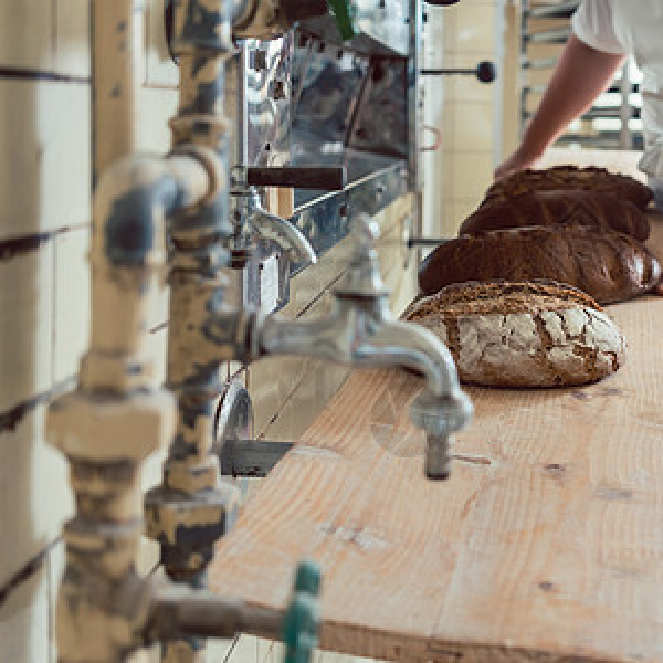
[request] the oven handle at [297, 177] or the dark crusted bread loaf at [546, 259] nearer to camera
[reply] The oven handle is nearer the lens.
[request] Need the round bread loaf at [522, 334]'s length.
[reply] Approximately 0.27 m.
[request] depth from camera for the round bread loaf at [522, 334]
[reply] I'd estimate 1.99 m.
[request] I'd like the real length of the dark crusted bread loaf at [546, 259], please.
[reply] close to 0.34 m
